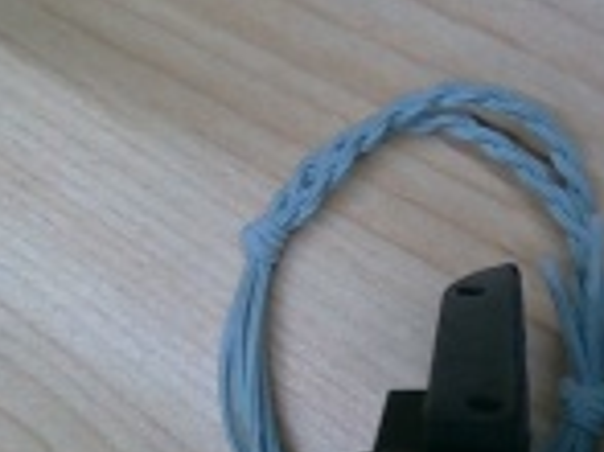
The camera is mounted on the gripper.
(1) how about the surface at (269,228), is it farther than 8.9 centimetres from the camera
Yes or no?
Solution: Yes
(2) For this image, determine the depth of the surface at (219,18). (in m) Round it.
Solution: 0.12 metres.
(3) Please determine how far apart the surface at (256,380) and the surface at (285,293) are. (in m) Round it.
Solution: Roughly 0.01 metres in a straight line.
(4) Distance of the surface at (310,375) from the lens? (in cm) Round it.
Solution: Somewhere near 12 centimetres.
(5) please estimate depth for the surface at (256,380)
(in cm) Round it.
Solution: Estimated at 12 centimetres.
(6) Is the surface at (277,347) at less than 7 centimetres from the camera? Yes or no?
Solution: No
